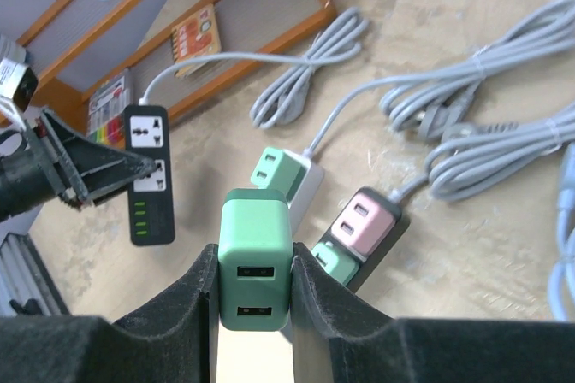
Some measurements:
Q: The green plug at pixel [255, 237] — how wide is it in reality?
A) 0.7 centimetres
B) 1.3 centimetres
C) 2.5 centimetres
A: C
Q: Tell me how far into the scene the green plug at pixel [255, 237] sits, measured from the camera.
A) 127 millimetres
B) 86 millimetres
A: A
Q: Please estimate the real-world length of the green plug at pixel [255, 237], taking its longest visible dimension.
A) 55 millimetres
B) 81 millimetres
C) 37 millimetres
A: A
